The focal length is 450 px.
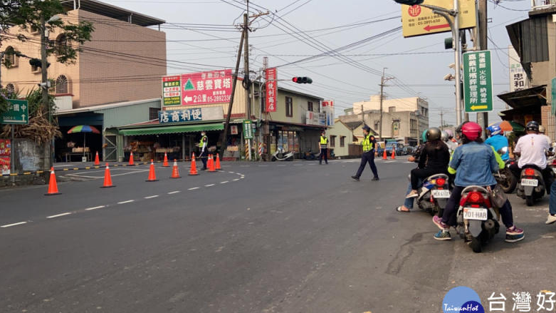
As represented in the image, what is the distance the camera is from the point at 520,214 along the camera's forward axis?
7.78 metres

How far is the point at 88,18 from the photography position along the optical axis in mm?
38549

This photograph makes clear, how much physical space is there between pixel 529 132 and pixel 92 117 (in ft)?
114

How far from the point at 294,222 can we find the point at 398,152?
51.1 meters

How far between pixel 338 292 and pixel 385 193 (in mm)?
7134

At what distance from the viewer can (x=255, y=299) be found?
13.0ft

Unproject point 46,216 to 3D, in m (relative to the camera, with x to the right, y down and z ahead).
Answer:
(-4.58, 1.18, 8.97)

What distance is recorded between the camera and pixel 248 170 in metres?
20.9

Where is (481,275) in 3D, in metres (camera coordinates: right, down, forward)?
(1.96, 1.14, 4.43)

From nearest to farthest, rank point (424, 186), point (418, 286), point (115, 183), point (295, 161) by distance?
point (418, 286), point (424, 186), point (115, 183), point (295, 161)

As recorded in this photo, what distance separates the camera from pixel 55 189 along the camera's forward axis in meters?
13.2

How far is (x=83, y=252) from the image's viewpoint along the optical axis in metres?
5.79

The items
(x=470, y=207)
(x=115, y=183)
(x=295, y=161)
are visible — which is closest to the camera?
(x=470, y=207)

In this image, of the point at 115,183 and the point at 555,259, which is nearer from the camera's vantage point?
the point at 555,259

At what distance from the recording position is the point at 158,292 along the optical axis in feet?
13.8

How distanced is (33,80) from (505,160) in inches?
1720

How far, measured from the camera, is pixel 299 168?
2139 cm

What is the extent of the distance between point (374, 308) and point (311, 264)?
4.59 feet

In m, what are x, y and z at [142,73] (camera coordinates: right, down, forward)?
(-13.61, -8.38, 45.41)

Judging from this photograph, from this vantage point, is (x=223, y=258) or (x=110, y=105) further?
(x=110, y=105)

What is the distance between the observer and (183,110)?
117ft

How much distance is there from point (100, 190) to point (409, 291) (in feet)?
39.0

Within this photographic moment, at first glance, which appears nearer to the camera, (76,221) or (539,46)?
(76,221)
